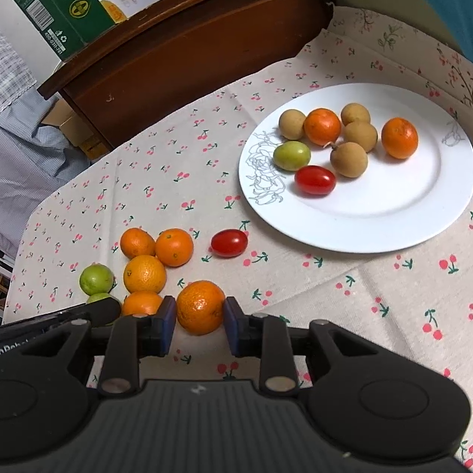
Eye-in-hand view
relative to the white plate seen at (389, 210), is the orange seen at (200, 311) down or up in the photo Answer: down
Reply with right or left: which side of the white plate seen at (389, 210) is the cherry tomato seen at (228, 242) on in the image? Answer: left
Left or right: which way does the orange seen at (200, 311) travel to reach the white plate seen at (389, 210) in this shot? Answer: right
